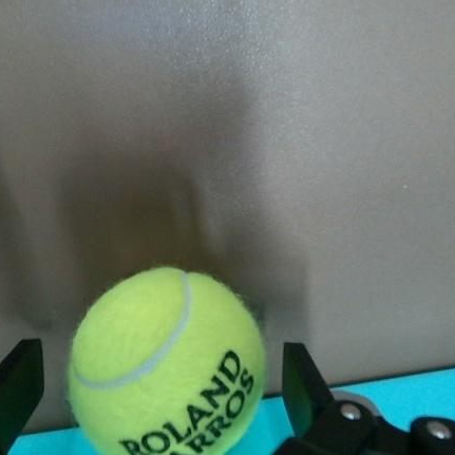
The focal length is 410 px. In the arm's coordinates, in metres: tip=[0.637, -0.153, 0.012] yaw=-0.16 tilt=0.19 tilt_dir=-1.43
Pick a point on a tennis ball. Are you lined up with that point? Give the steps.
Tennis ball: pixel (168, 362)
Spot straight below the gripper: (166, 332)
Gap right in the picture ≈ 0.002 m
Gap up in the picture ≈ 0.028 m (measured in the arm's xy plane; from this camera angle, the point appears below the landing spot)
Picture right, in the arm's axes = (cos(yaw), sin(yaw)) = (cos(-0.16), sin(-0.16)) = (0.987, -0.159)
Picture up, in the arm's axes = (-sin(yaw), cos(yaw)) = (0.159, 0.987)
Move = gap right × picture right + gap up × picture up = 0.002 × (0.987, -0.159) + 0.028 × (0.159, 0.987) = (0.006, 0.027) m
New position = tip + move = (0.637, -0.153) + (0.006, 0.027) = (0.643, -0.126) m
Distance to move = √(0.006² + 0.027²) = 0.028 m
Lined up (within 0.02 m)? 0.028 ≥ 0.02, so no
